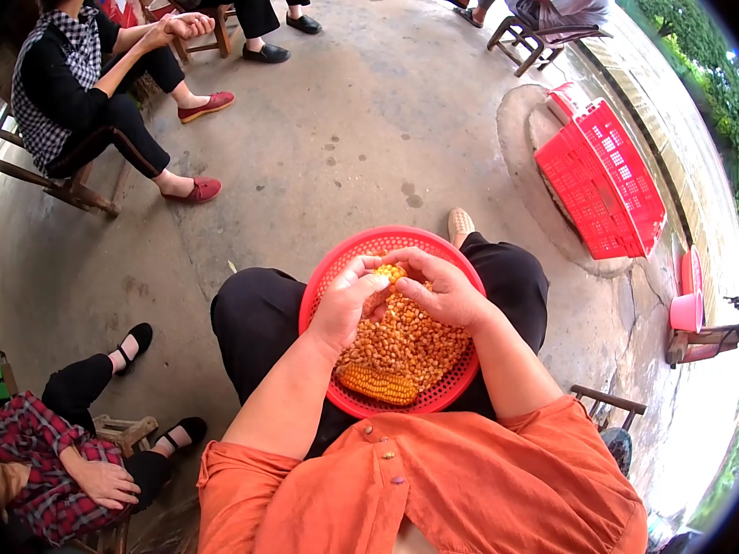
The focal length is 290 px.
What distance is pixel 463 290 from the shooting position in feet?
1.142

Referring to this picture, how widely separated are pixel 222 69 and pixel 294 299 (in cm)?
123.3

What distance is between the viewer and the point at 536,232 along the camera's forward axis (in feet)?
3.255

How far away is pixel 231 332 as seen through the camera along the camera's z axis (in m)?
0.361

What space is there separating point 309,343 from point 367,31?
1495 millimetres

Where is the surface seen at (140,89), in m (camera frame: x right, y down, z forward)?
(-0.976, -0.802, 0.711)

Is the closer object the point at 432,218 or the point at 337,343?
the point at 337,343

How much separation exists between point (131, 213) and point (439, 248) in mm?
1080

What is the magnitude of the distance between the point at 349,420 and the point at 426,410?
125mm

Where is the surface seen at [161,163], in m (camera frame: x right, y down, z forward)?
(-0.592, -0.321, 0.605)

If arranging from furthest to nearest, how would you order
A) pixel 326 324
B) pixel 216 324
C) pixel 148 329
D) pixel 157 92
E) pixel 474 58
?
pixel 474 58 → pixel 157 92 → pixel 148 329 → pixel 216 324 → pixel 326 324

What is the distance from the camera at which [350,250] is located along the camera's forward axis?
43.7 cm

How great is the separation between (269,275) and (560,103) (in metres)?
1.488

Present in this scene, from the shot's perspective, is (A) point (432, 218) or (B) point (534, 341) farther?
(A) point (432, 218)

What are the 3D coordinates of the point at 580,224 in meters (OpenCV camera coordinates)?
(0.904, -0.217, 0.954)

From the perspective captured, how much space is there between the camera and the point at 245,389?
0.365m

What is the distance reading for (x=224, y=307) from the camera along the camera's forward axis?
36.8 cm

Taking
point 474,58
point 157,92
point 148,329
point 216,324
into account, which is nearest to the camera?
point 216,324

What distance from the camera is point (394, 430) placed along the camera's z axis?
0.359 meters

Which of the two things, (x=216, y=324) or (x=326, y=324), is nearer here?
(x=326, y=324)

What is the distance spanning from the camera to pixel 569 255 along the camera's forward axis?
1.016 meters

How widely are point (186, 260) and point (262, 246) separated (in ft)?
0.890

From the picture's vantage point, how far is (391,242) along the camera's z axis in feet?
1.506
